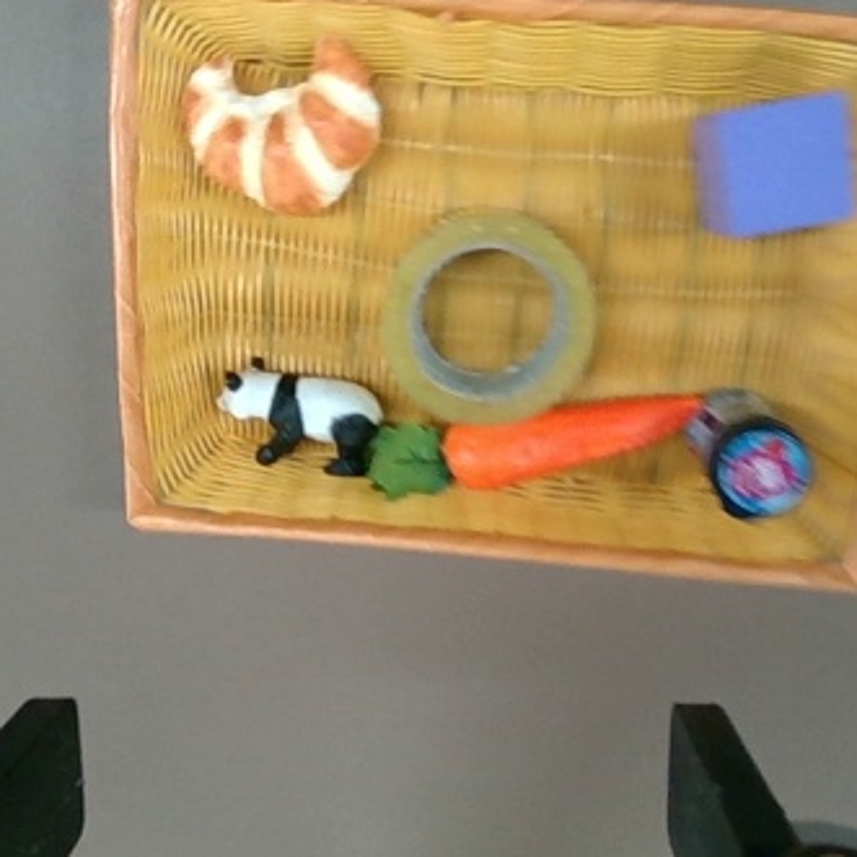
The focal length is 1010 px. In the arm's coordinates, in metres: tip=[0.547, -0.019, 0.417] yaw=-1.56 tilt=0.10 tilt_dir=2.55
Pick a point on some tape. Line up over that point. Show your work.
Tape: pixel (462, 397)
Where the gripper would land: (458, 380)
Gap right in the image: about 0.003 m
Gap up in the image: about -0.007 m
Image right, in the arm's axes = (cos(yaw), sin(yaw)) = (cos(-1.56), sin(-1.56)) = (0.011, -1.000)
Image up, in the arm's axes = (-sin(yaw), cos(yaw)) = (1.000, 0.011)
Move = gap right * image right + gap up * image up = 0.003 * (0.011, -1.000) + (-0.007) * (1.000, 0.011) = (-0.007, -0.003) m
Target = tip + move = (0.547, -0.019) + (-0.007, -0.003) = (0.540, -0.022) m
Length of the move = sqrt((-0.007)^2 + (-0.003)^2) = 0.008 m
Lined up already (within 0.02 m)? 0.008 < 0.02, so yes
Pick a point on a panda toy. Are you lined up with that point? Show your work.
Panda toy: pixel (322, 410)
Where the gripper would land: (458, 380)
Gap right in the image: about -0.074 m
Gap up in the image: about -0.015 m
Image right, in the arm's axes = (cos(yaw), sin(yaw)) = (cos(-1.56), sin(-1.56)) = (0.011, -1.000)
Image up, in the arm's axes = (-sin(yaw), cos(yaw)) = (1.000, 0.011)
Move = gap right * image right + gap up * image up = -0.074 * (0.011, -1.000) + (-0.015) * (1.000, 0.011) = (-0.016, 0.074) m
Target = tip + move = (0.547, -0.019) + (-0.016, 0.074) = (0.531, 0.055) m
Length of the move = sqrt((-0.016)^2 + 0.074^2) = 0.076 m
Lined up (within 0.02 m)? 0.076 >= 0.02, so no
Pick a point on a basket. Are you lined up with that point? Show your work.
Basket: pixel (537, 102)
Where the gripper would land: (458, 380)
Gap right in the image: about 0.044 m
Gap up in the image: about 0.148 m
Image right, in the arm's axes = (cos(yaw), sin(yaw)) = (cos(-1.56), sin(-1.56)) = (0.011, -1.000)
Image up, in the arm's axes = (-sin(yaw), cos(yaw)) = (1.000, 0.011)
Move = gap right * image right + gap up * image up = 0.044 * (0.011, -1.000) + 0.148 * (1.000, 0.011) = (0.148, -0.042) m
Target = tip + move = (0.547, -0.019) + (0.148, -0.042) = (0.695, -0.061) m
Length of the move = sqrt(0.148^2 + (-0.042)^2) = 0.154 m
Lined up (within 0.02 m)? 0.154 >= 0.02, so no
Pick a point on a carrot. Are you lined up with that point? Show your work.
Carrot: pixel (490, 456)
Where the gripper would land: (458, 380)
Gap right in the image: about 0.018 m
Gap up in the image: about -0.041 m
Image right, in the arm's axes = (cos(yaw), sin(yaw)) = (cos(-1.56), sin(-1.56)) = (0.011, -1.000)
Image up, in the arm's axes = (-sin(yaw), cos(yaw)) = (1.000, 0.011)
Move = gap right * image right + gap up * image up = 0.018 * (0.011, -1.000) + (-0.041) * (1.000, 0.011) = (-0.041, -0.018) m
Target = tip + move = (0.547, -0.019) + (-0.041, -0.018) = (0.506, -0.037) m
Length of the move = sqrt((-0.041)^2 + (-0.018)^2) = 0.045 m
Lined up (within 0.02 m)? 0.045 >= 0.02, so no
